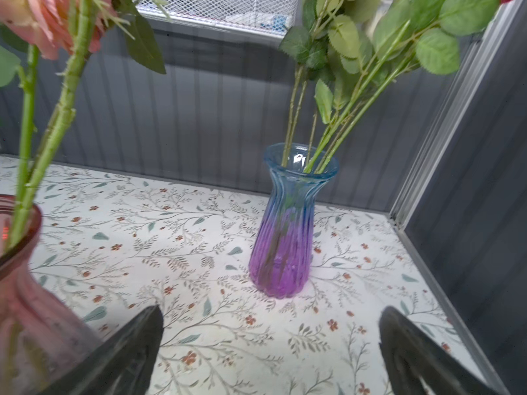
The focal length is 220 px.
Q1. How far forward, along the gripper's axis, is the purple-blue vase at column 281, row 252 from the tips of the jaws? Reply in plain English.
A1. About 19.4cm along the axis.

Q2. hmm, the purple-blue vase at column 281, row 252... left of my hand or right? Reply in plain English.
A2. It's right for the purple-blue vase at column 281, row 252.

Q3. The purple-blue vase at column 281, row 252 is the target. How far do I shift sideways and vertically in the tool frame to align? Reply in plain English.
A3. The gripper should go 1.9cm right and 13.5cm down.

